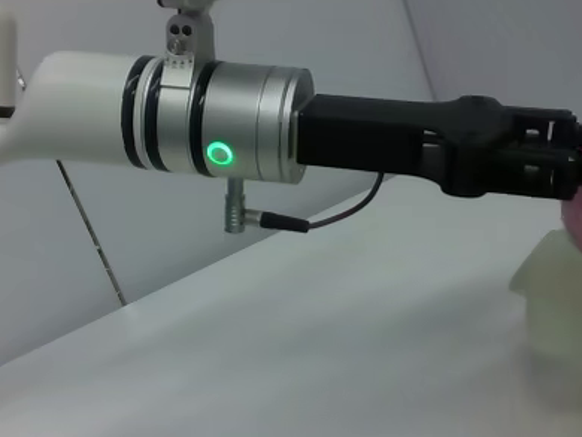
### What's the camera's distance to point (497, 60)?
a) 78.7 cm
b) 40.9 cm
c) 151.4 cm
a) 78.7 cm

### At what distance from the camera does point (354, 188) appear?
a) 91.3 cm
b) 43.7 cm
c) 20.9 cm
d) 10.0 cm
a) 91.3 cm

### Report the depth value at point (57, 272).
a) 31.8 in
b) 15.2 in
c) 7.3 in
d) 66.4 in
a) 31.8 in

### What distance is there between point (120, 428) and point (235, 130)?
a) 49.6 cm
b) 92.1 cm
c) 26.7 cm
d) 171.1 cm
c) 26.7 cm

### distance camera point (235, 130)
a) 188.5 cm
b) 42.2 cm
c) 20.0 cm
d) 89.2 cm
b) 42.2 cm

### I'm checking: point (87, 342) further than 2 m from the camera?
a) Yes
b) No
b) No

